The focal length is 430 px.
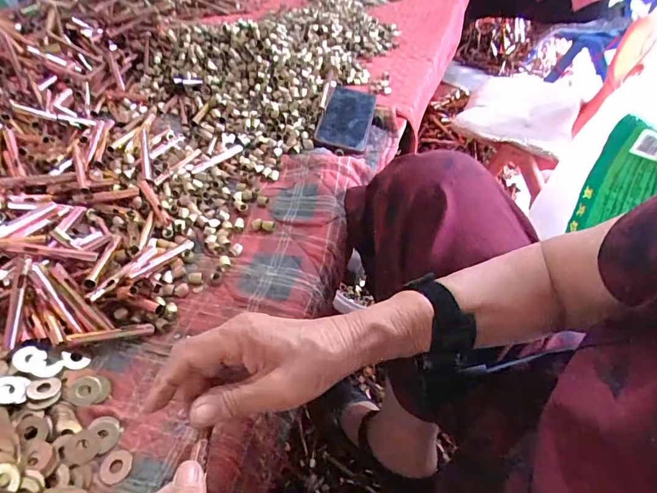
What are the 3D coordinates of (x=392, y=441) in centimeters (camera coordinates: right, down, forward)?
(8.9, 27.2, 59.3)

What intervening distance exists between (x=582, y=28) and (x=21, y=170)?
5.191ft

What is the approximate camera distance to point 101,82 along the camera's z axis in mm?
707

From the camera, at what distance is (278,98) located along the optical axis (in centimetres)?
64.0

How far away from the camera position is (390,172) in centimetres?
44.4

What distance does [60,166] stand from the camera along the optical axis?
0.550 metres

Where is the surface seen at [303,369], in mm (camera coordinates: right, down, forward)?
(-16, 82, 283)

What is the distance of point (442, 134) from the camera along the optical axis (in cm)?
111.8

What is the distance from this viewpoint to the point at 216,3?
984 millimetres

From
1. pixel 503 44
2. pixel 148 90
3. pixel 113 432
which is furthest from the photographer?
pixel 503 44

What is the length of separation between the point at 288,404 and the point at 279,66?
1.834 ft

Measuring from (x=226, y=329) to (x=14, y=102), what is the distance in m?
0.543

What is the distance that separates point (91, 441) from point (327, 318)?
0.710ft

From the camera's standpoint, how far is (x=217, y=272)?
46.1 centimetres

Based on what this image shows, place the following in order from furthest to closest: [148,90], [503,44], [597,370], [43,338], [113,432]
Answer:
1. [503,44]
2. [148,90]
3. [43,338]
4. [113,432]
5. [597,370]

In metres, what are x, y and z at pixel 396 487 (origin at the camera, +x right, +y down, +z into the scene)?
(0.101, 0.359, 0.633)

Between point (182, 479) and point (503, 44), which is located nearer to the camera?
point (182, 479)

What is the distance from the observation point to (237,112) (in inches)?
25.15

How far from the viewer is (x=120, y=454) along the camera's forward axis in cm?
33.8

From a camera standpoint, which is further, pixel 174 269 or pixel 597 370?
pixel 174 269

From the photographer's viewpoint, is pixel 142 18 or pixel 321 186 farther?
pixel 142 18

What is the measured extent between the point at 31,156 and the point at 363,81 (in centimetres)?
50.3

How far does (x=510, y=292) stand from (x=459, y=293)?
1.56 inches
